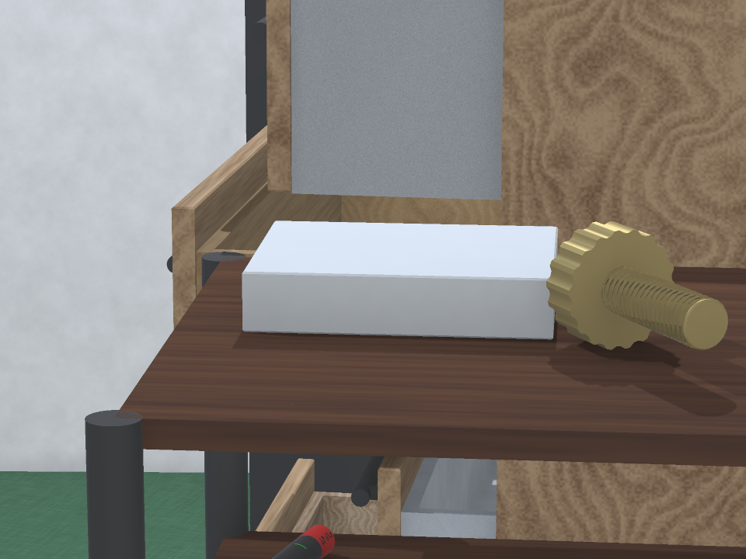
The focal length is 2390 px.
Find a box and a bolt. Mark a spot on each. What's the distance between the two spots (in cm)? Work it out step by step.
Box: at (401, 280), depth ≈ 94.9 cm
Bolt: at (627, 292), depth ≈ 91.0 cm
Offset in the image plane ≈ 8.6 cm
Depth offset = 94.9 − 91.0 = 3.9 cm
Distance = √(offset in the image plane² + depth offset²) = √(8.6² + 3.9²) = 9.4 cm
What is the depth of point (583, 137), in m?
1.174
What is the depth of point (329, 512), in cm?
169.7
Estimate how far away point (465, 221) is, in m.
1.634
